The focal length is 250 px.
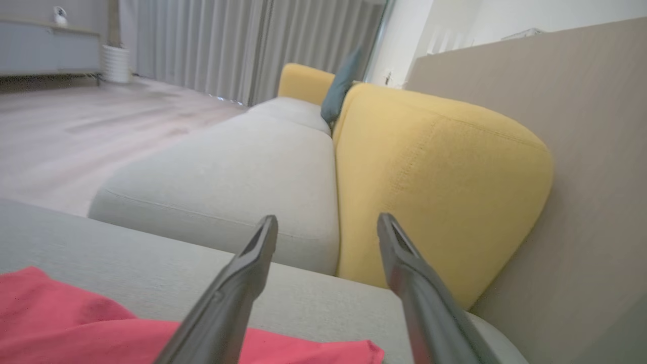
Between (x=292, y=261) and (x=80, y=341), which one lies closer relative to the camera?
(x=80, y=341)

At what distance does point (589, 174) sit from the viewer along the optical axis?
406 mm

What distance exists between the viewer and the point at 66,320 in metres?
0.187

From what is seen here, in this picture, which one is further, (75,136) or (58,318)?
(75,136)

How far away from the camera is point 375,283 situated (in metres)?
0.515

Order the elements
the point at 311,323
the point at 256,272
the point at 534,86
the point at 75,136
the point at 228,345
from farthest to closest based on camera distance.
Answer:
the point at 75,136
the point at 534,86
the point at 311,323
the point at 256,272
the point at 228,345

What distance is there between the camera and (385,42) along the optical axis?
2594 millimetres

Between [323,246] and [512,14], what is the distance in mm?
1387

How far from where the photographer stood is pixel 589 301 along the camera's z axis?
1.188 ft

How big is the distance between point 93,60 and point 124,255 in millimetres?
3010

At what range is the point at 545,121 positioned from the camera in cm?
51.8

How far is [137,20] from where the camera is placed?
300.1 centimetres

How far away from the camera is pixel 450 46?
143.4cm

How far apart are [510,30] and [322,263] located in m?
1.352

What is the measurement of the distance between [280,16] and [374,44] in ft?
3.995

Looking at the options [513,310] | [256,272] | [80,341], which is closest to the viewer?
[256,272]

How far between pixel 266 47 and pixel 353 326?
364.8 cm

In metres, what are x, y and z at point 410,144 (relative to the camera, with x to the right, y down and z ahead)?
(0.151, -0.100, 0.432)

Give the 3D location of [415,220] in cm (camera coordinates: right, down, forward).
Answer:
(16.5, 3.2, 44.9)

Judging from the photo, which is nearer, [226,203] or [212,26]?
[226,203]

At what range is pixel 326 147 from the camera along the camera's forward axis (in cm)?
120.8

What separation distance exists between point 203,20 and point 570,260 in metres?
4.024

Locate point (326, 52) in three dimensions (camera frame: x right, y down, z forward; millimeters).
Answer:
(31, -1943, 3194)
